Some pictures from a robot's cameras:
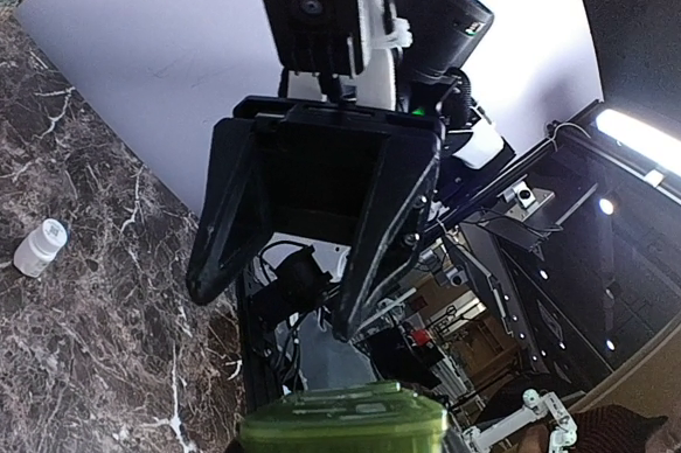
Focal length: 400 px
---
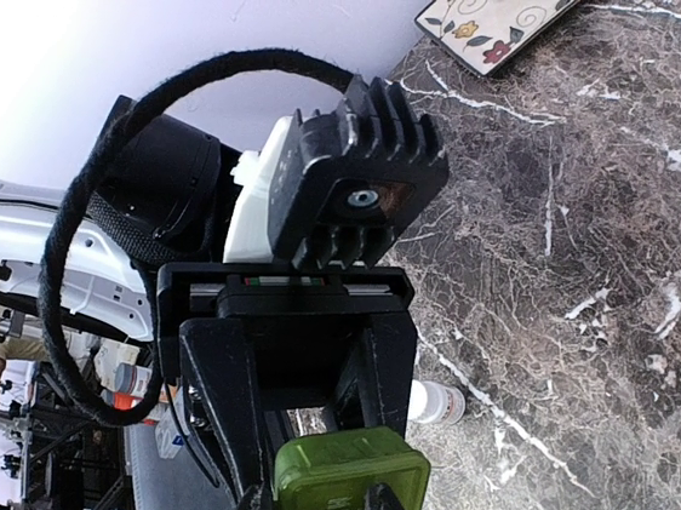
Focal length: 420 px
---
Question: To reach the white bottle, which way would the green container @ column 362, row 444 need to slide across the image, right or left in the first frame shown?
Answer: left

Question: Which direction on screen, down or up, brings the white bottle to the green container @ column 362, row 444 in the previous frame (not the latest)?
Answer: down

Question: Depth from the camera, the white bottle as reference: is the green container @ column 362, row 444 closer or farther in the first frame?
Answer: closer

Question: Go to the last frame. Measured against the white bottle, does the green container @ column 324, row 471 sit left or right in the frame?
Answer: left

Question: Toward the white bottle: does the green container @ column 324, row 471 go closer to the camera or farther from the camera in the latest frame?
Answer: farther

